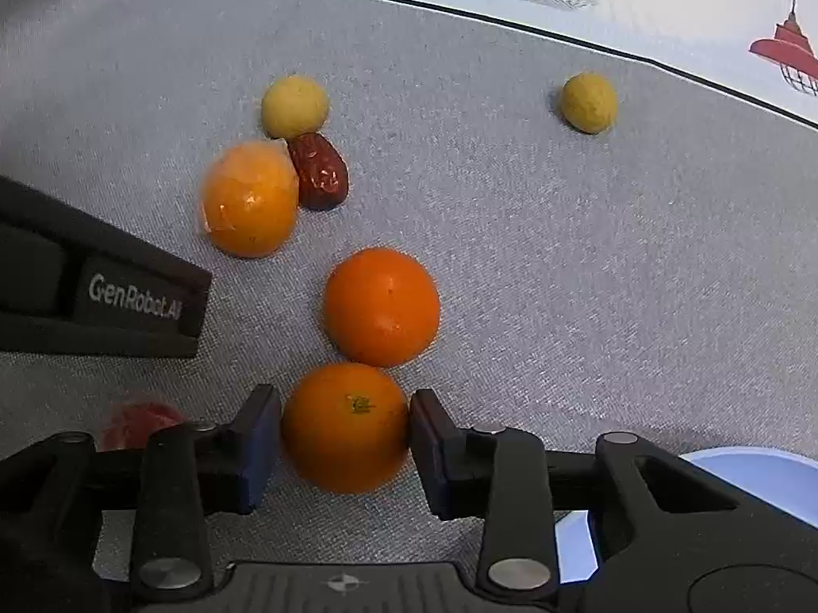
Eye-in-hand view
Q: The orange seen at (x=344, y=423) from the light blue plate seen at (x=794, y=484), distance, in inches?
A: 6.1 in
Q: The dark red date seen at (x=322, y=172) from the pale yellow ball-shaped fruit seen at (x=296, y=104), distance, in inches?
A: 1.4 in
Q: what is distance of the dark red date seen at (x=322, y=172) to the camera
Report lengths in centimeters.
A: 21.8 cm
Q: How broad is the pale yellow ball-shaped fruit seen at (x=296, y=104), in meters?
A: 0.028 m
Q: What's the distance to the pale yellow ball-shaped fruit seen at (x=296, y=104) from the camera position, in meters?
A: 0.232 m
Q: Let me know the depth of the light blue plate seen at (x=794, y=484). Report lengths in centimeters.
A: 14.5 cm
